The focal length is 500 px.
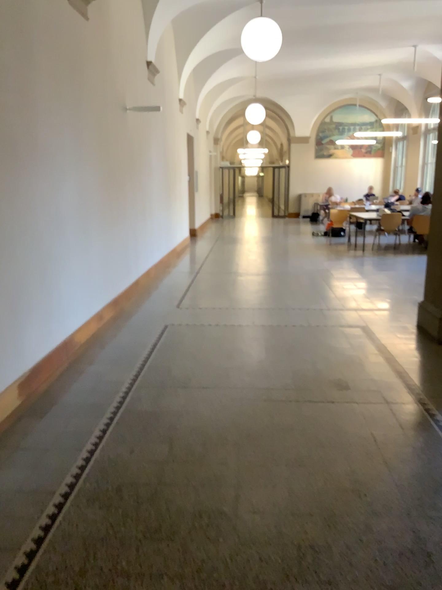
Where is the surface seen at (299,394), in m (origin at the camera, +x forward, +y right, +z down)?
(3.59, 0.57, 0.76)

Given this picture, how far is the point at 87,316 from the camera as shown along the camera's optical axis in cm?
481

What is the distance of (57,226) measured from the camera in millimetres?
3955

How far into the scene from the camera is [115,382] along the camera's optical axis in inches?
150

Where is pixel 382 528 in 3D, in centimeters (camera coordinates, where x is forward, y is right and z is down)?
(219, 72, 106)

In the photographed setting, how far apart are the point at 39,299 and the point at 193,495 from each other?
192 cm

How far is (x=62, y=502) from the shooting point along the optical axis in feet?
7.73

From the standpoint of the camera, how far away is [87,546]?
2088 millimetres

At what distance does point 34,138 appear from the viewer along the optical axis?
3.53 metres

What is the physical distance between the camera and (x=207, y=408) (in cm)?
338

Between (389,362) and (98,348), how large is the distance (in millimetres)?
2589

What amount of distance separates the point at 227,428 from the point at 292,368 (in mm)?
1147

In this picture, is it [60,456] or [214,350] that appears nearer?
[60,456]

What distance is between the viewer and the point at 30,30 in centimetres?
343

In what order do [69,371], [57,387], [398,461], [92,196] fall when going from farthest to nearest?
[92,196]
[69,371]
[57,387]
[398,461]

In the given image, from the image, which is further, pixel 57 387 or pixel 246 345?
pixel 246 345

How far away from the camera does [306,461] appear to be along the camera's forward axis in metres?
2.72

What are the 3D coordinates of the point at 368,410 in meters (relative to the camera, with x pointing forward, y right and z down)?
(3.32, 0.99, 0.81)

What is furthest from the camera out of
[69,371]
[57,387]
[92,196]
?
[92,196]

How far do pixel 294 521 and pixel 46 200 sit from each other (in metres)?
2.80

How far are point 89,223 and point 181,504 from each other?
3103 millimetres

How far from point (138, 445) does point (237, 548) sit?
3.29 ft

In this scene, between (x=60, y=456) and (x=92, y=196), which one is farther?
(x=92, y=196)
